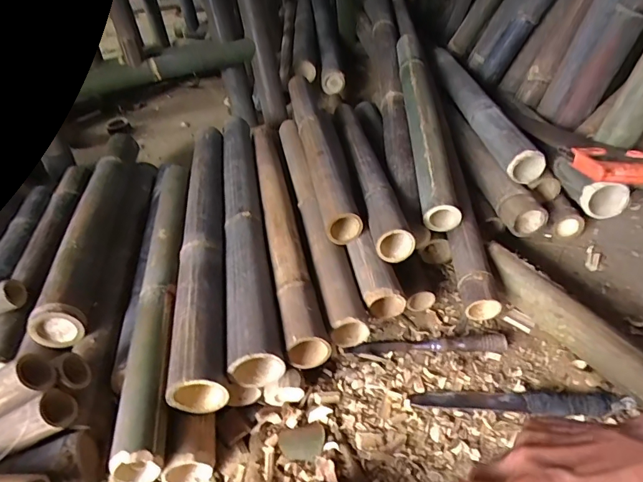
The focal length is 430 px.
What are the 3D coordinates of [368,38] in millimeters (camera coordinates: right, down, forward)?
(171, -737, 1563)

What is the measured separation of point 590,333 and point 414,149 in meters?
0.44

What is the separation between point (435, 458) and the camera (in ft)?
1.78

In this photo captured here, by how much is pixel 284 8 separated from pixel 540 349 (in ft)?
6.25

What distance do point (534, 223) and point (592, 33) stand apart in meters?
0.49

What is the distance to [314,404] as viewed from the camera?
1.989ft

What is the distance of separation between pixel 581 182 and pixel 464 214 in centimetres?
18.8

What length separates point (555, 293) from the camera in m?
0.63

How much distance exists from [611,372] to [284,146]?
0.79 metres

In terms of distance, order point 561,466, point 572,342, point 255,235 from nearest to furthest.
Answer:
point 561,466, point 572,342, point 255,235

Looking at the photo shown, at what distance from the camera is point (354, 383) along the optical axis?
634 mm

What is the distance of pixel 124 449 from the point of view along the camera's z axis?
473mm

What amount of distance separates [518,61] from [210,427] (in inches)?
46.13

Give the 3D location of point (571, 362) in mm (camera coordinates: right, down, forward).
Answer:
(355, 173, 610)

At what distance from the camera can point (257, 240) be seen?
720 millimetres

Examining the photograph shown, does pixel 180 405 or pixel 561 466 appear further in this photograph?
pixel 180 405

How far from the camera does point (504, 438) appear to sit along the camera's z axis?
54.8 centimetres

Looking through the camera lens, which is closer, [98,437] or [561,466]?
[561,466]

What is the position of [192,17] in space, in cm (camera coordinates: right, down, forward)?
(-63.2, -109.8, 210.8)

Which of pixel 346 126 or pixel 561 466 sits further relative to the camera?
pixel 346 126

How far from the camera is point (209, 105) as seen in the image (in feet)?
4.94

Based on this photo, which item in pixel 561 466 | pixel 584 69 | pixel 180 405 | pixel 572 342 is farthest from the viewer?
pixel 584 69

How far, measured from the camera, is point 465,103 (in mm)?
1007
